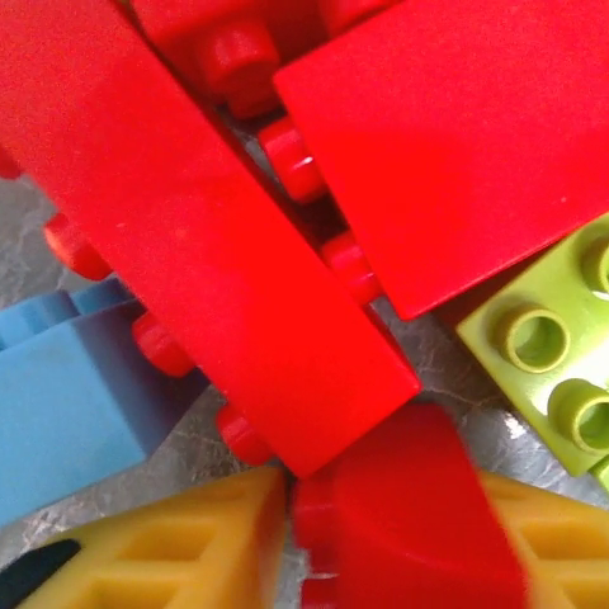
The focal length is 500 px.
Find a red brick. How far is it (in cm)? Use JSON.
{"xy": [391, 495], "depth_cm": 5.9}
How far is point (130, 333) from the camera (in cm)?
6.7
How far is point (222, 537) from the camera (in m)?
0.065
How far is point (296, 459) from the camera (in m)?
0.061
